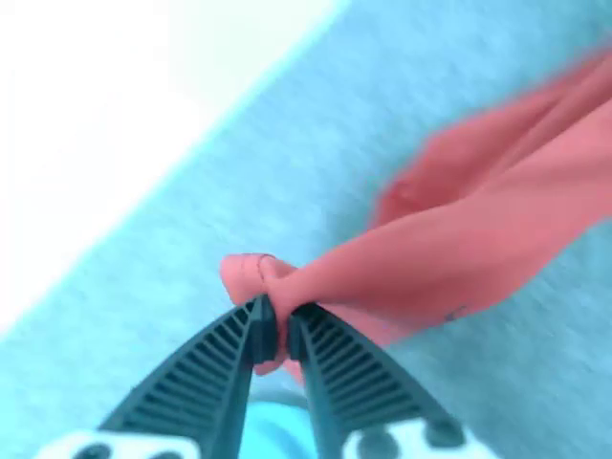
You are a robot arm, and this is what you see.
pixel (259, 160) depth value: 39.2 centimetres
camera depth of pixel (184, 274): 38.6 centimetres
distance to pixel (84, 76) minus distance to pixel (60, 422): 7.1 centimetres
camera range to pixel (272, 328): 12.5 centimetres
